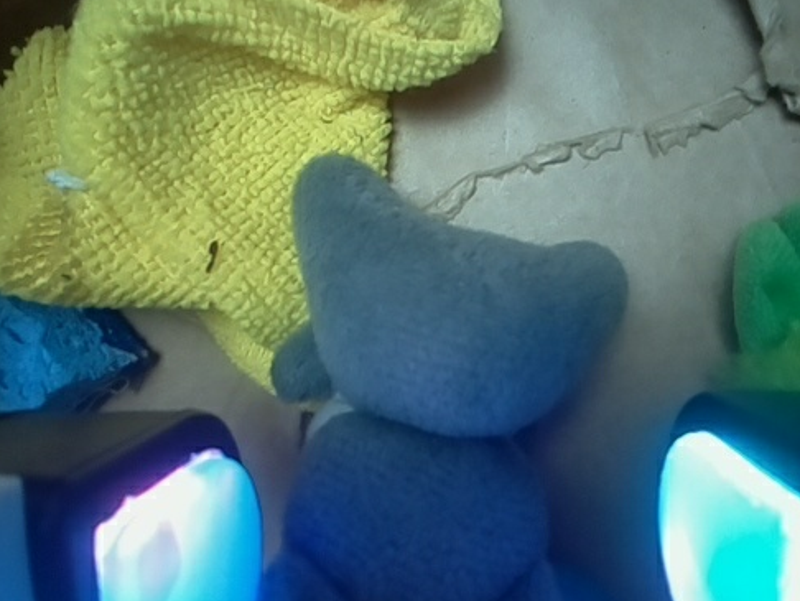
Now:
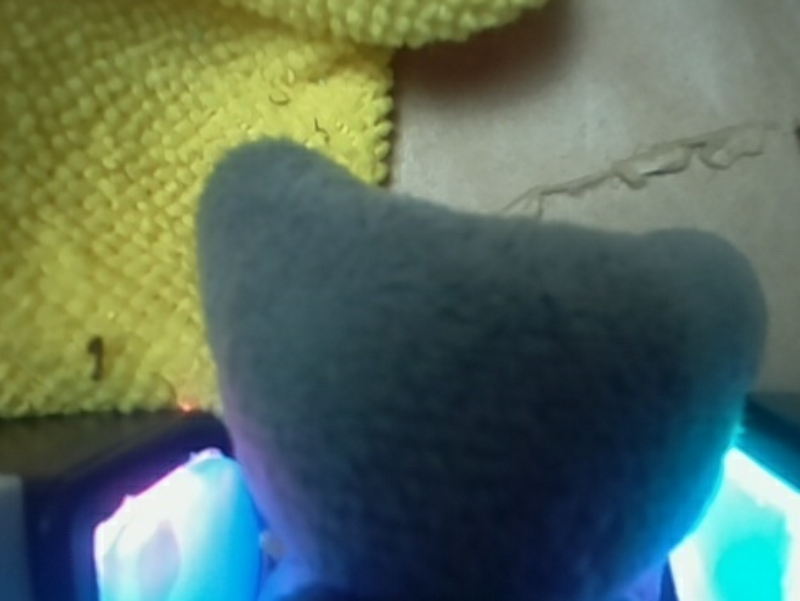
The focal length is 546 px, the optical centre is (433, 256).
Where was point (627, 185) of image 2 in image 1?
[531, 170]
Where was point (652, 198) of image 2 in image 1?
[547, 179]
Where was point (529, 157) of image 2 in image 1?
[472, 151]
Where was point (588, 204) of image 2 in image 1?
[505, 183]
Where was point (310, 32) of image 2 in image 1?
[339, 83]
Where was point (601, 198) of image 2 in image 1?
[514, 179]
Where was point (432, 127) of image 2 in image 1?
[408, 135]
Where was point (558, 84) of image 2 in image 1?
[492, 105]
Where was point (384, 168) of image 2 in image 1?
[382, 159]
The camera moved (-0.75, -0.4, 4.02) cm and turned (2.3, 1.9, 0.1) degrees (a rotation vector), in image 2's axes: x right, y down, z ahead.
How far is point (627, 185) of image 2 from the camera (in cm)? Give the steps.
In image 1: (531, 170)
Lens distortion: small
Without the rotation = (531, 170) rotated by (-2.3, -1.9, -0.1) degrees = (512, 193)
Shift in x = 512 - 627 = -115 px
Pixels from centre = 512 - 433 = 79 px
Depth = (focal length * move right - pixels from centre * move ahead) / shift = (546 * (-0.75) - 79 * 4.02) / (-115) = (-409.5 - 317.58) / (-115) = -727.08 / (-115) = 6.3 cm
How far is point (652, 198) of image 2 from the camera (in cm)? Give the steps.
In image 1: (547, 179)
Lens distortion: small
Without the rotation = (547, 179) rotated by (-2.3, -1.9, -0.1) degrees = (528, 201)
Shift in x = 528 - 652 = -124 px
Pixels from centre = 528 - 433 = 95 px
Depth = (focal length * move right - pixels from centre * move ahead) / shift = (546 * (-0.75) - 95 * 4.02) / (-124) = (-409.5 - 381.9) / (-124) = -791.4 / (-124) = 6.4 cm
